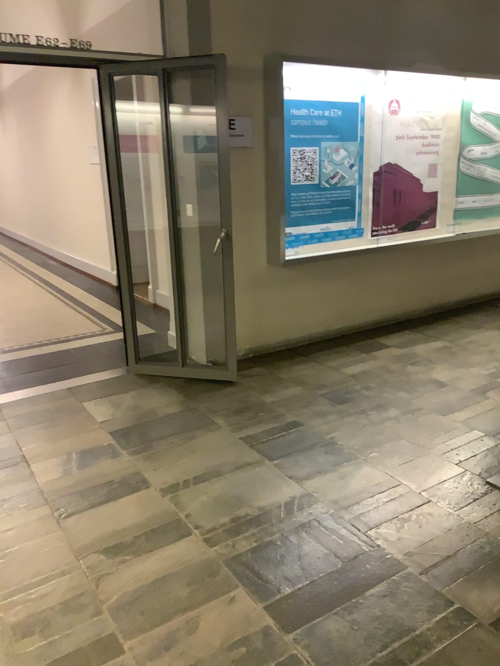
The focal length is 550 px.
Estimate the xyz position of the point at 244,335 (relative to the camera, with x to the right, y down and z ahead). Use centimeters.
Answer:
(-3, 8, 443)

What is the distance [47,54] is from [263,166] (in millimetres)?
1609

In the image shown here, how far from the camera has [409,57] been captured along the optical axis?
182 inches

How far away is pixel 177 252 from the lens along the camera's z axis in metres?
4.27

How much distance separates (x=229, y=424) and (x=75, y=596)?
4.78 feet

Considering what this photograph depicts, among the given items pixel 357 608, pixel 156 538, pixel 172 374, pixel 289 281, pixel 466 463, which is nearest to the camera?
pixel 357 608

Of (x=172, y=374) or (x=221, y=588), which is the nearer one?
(x=221, y=588)

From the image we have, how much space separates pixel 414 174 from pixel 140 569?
4028 mm

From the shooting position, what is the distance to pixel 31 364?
4.28 m

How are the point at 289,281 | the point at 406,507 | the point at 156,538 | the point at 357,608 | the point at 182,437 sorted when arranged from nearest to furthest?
the point at 357,608
the point at 156,538
the point at 406,507
the point at 182,437
the point at 289,281

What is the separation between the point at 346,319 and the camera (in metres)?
4.95

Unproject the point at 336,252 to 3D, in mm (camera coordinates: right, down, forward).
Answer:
(732, -617, 4664)

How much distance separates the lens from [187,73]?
11.3 ft

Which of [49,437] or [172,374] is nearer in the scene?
[49,437]

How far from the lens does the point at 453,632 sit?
71.3 inches

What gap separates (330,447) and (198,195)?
1.90 metres

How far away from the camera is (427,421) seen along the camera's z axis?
3.28 metres

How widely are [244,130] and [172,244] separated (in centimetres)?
100

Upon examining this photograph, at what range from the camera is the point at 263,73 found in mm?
3988

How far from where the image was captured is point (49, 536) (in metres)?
2.33

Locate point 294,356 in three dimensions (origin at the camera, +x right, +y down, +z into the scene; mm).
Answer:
(363, 246, 4441)

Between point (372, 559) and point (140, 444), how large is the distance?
1.44 meters

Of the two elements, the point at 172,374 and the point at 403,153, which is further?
the point at 403,153
